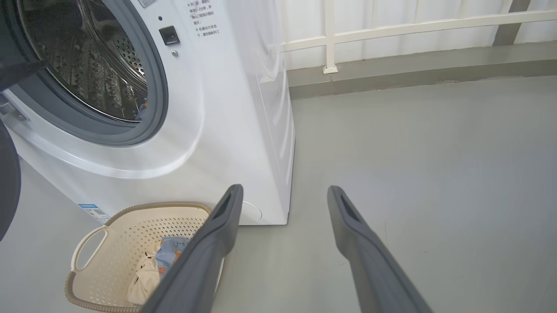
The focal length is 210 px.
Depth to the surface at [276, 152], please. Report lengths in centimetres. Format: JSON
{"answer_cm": 42.9}
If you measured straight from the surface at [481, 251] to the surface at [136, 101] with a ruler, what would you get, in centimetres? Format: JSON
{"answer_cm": 83.9}
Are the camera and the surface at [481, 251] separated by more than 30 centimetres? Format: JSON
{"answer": true}
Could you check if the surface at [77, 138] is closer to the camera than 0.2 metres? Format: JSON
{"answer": false}
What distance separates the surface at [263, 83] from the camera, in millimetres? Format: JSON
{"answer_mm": 369}
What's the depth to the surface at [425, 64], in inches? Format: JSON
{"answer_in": 36.2}
